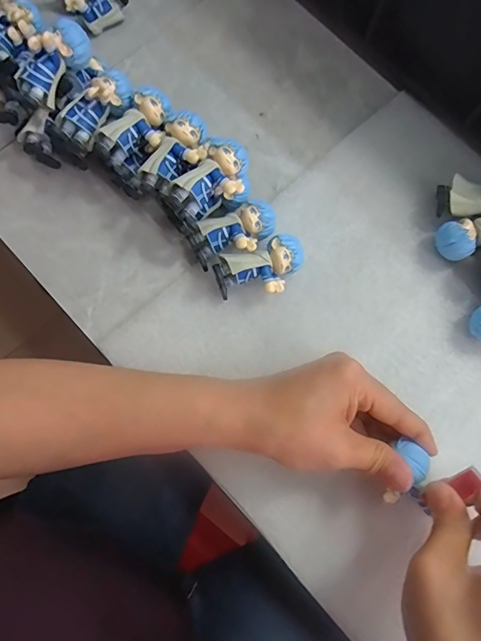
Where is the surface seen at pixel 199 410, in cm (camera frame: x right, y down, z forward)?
(-2.3, 5.0, 24.2)

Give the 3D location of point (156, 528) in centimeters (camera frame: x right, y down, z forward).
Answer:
(-8.5, 21.0, 44.0)

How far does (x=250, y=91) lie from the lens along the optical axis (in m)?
0.35

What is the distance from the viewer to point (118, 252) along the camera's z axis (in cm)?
32.1

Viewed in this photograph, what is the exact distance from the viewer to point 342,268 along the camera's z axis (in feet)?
1.05

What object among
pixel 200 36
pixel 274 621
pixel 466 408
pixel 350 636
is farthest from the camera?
pixel 274 621

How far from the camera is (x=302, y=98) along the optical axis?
35.4cm

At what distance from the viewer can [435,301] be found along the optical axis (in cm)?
31.5

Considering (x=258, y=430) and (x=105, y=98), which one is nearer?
(x=258, y=430)

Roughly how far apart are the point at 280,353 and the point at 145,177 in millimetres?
149

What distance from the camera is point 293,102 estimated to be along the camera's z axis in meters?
0.35

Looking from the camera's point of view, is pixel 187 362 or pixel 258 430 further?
pixel 187 362

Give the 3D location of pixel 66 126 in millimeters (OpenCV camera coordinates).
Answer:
(-116, -130, 292)

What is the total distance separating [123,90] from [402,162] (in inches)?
8.27

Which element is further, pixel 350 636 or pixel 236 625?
pixel 236 625

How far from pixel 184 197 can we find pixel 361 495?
8.82 inches

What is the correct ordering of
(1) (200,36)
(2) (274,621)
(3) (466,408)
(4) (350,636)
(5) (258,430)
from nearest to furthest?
(5) (258,430) < (4) (350,636) < (3) (466,408) < (1) (200,36) < (2) (274,621)

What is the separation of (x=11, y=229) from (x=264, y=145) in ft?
0.66

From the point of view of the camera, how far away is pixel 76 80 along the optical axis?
0.996 feet

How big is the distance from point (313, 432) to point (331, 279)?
126 millimetres

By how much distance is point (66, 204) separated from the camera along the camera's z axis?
1.070 ft

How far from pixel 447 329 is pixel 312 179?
149 millimetres

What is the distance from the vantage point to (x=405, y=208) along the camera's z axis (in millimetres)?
329
